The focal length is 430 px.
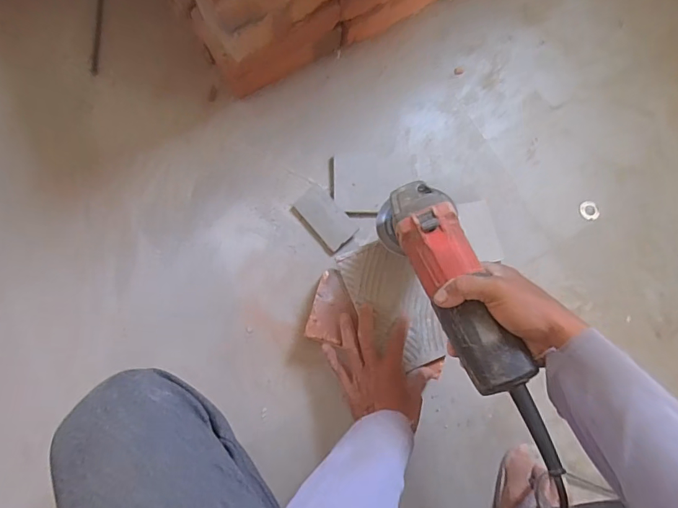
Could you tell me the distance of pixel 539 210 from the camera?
2.152 ft

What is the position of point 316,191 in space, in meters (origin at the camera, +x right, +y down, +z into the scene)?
(-0.033, -0.093, 0.633)

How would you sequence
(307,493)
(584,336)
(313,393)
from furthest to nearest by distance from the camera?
(313,393), (307,493), (584,336)

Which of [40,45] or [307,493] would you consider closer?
[307,493]

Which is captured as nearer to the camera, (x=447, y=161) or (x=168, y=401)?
(x=168, y=401)

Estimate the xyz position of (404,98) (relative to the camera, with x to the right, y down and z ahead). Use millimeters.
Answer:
(102, -243, 673)

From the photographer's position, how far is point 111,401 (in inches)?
13.59

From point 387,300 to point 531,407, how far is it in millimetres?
228

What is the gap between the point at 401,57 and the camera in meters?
0.686

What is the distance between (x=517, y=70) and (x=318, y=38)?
322 millimetres

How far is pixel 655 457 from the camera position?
0.940 ft

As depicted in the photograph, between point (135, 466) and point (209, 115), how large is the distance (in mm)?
500

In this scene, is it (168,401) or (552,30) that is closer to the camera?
(168,401)

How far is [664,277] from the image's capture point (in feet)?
2.092

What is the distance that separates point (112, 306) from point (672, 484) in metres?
0.617

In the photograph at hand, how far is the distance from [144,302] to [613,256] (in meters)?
0.687

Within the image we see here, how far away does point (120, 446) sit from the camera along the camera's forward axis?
1.072ft

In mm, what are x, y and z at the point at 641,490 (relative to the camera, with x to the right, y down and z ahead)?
(207, 162, 294)

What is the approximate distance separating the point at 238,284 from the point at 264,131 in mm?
234

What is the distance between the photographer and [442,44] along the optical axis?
0.693 meters

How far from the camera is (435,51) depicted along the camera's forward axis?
68.9 centimetres

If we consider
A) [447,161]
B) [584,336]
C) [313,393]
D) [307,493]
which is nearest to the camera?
[584,336]

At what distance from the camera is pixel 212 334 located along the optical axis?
59.5 cm
